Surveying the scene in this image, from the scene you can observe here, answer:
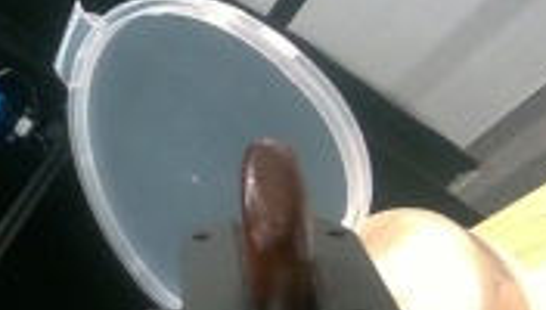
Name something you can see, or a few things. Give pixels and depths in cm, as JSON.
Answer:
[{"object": "spoon", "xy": [268, 218], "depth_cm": 9.2}, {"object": "lid", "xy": [215, 125], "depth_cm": 25.4}]

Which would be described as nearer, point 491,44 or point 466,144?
point 491,44

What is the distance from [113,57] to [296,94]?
3.54 inches

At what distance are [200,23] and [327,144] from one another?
58 millimetres

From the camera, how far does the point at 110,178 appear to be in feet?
1.01

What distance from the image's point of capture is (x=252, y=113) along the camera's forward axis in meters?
0.24

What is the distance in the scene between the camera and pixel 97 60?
0.27m

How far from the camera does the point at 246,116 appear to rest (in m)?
0.24

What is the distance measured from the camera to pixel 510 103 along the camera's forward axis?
6.546 feet

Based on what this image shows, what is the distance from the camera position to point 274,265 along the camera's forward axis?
9.1 centimetres

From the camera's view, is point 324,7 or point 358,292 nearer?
point 358,292

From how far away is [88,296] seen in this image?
4.296 ft

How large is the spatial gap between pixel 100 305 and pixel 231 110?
1.16 m

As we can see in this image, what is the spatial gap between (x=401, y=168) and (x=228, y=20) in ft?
6.06

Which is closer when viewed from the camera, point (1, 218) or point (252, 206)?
point (252, 206)

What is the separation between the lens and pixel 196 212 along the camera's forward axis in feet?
0.92

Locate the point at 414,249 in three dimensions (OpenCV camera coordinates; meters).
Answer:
(0.042, 0.029, 0.209)

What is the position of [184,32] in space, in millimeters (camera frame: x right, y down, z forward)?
(-31, -41, 235)
